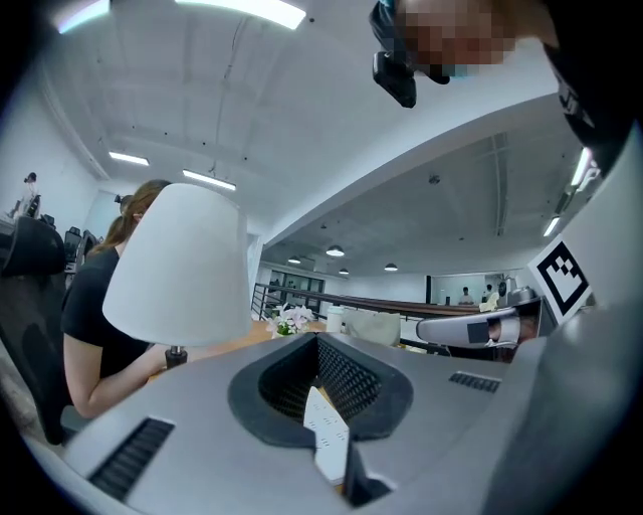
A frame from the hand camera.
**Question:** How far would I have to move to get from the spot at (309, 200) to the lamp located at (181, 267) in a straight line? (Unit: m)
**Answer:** 2.44

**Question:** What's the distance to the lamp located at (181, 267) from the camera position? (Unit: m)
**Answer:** 0.12

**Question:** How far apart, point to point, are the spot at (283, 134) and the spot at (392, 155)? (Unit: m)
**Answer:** 2.31

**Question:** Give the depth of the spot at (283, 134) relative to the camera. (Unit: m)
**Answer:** 2.36

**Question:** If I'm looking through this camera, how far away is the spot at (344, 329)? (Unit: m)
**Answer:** 0.89

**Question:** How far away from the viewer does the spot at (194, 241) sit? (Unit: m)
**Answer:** 0.13

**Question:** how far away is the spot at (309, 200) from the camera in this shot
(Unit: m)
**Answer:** 2.37

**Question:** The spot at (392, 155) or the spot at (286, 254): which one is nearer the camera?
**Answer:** spot at (392, 155)

